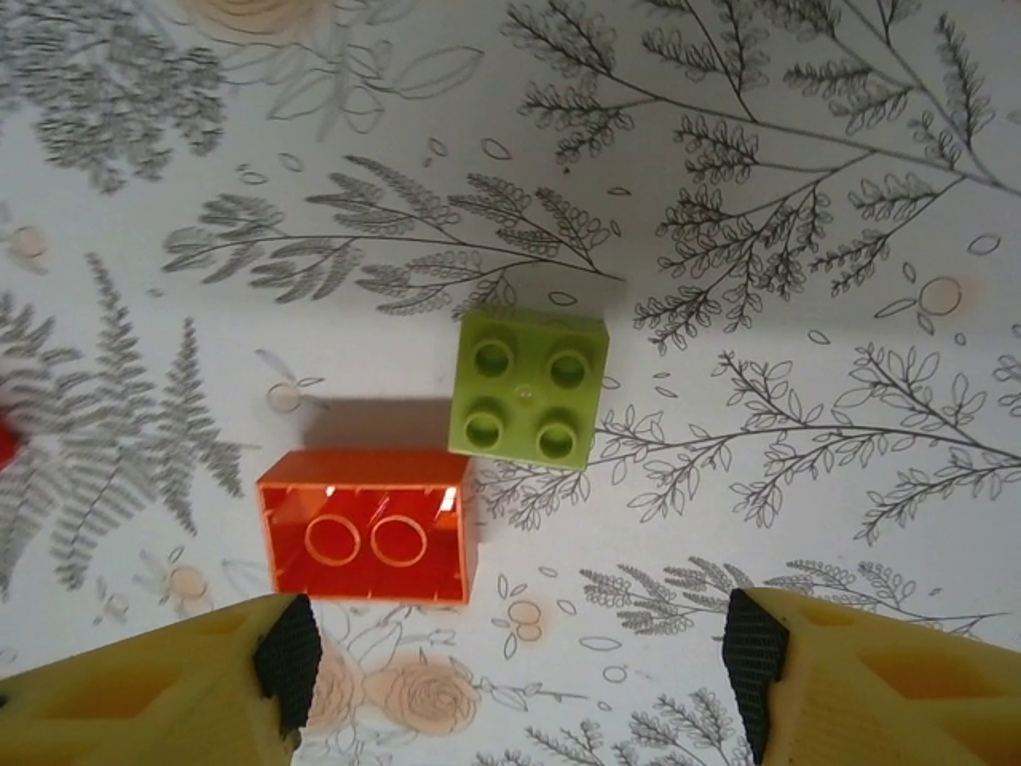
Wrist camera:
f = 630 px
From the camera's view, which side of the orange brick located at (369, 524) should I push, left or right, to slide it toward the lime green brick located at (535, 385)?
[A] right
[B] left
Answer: B
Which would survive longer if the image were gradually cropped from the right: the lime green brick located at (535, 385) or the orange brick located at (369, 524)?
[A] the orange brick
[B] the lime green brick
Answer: A
